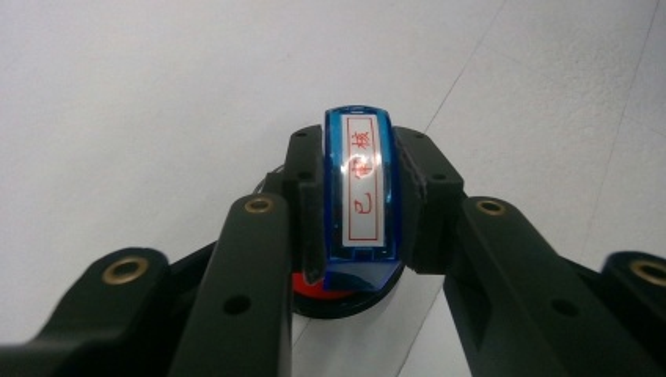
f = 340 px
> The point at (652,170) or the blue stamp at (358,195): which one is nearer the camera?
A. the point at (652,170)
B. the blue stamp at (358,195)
B.
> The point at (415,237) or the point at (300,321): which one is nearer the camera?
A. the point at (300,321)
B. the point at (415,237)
B.
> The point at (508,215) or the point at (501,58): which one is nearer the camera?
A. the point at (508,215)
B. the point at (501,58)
A.
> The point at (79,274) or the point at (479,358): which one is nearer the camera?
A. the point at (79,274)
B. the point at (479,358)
B.
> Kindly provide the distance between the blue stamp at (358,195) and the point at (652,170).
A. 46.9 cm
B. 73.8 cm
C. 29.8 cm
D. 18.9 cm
D.
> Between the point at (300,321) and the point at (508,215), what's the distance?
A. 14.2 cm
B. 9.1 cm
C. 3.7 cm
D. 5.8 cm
B.
